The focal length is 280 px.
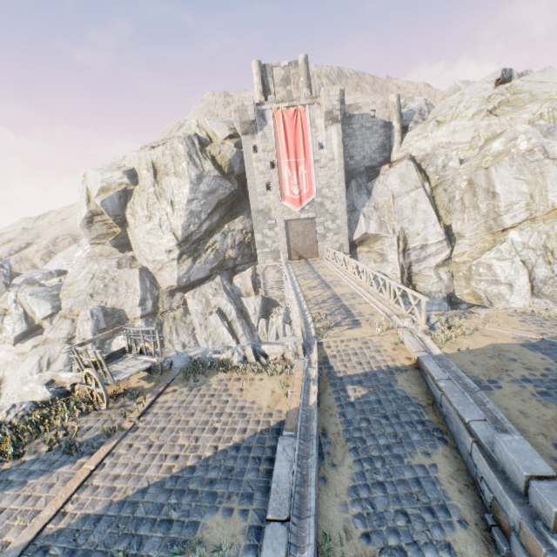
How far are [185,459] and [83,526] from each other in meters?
1.74

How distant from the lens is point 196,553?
4.02 m

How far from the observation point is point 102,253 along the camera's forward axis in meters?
30.8

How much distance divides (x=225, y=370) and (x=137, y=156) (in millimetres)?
29000

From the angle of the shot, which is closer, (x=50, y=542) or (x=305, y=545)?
(x=305, y=545)

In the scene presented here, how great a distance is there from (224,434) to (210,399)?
57.2 inches

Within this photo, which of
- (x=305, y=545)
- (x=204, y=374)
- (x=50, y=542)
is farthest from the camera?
(x=204, y=374)

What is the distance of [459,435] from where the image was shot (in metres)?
5.79

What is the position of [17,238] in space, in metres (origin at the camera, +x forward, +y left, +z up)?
(50.34, 47.12, 7.16)

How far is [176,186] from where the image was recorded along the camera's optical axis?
26.3 metres

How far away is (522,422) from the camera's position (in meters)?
5.58

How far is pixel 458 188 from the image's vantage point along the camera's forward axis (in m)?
24.5

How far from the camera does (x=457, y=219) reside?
24000mm

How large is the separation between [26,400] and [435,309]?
2473 cm

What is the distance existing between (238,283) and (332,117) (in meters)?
17.6

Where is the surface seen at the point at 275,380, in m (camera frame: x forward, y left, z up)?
(7.98, 0.09, -2.93)

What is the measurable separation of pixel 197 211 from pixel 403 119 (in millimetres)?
22874

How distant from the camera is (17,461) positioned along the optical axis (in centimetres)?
613

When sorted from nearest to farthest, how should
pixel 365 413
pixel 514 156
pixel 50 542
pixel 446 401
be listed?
pixel 50 542 → pixel 446 401 → pixel 365 413 → pixel 514 156

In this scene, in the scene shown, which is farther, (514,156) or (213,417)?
(514,156)

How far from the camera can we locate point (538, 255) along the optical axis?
61.0 ft

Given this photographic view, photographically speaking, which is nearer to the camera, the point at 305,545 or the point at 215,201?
the point at 305,545

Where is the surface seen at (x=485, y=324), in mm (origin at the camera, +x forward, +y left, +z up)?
(9883, -7335, -1621)
